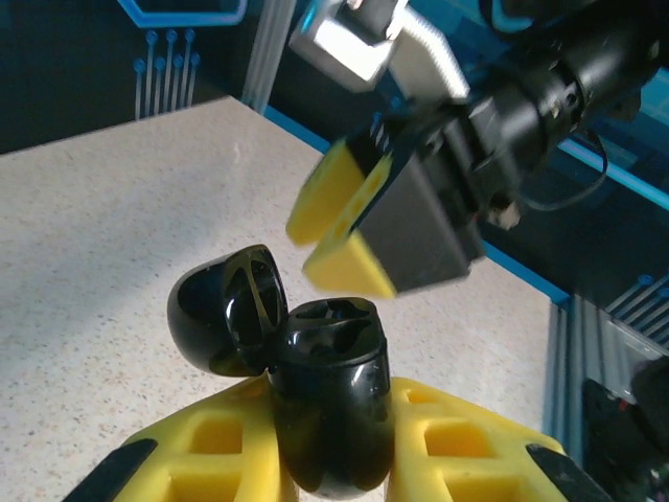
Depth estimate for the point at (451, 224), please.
roughly 0.169 metres
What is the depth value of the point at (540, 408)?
roughly 0.495 metres
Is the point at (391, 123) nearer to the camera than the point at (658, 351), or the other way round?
the point at (391, 123)
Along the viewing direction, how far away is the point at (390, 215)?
roughly 0.157 metres
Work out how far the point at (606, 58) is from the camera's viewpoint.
roughly 0.188 metres
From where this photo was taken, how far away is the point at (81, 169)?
roughly 0.507 metres
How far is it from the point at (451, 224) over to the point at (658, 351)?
roughly 0.741 metres
